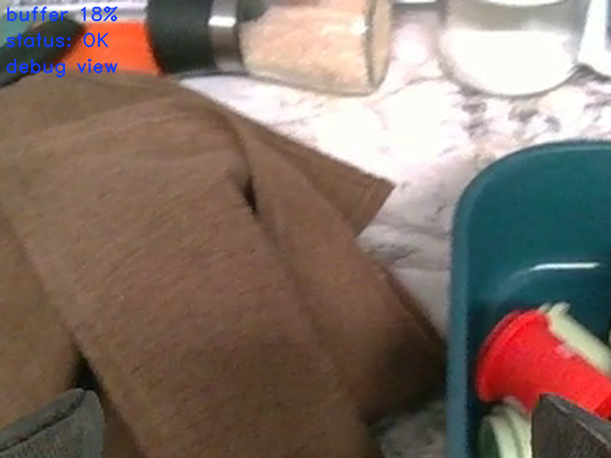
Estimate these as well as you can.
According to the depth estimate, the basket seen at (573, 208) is 0.318 m from the camera.
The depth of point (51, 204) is 0.279 m.
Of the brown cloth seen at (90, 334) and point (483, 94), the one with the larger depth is point (483, 94).
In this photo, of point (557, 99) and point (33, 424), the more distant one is point (557, 99).
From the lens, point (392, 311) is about 0.300 m away.
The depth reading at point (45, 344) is 0.270 m.
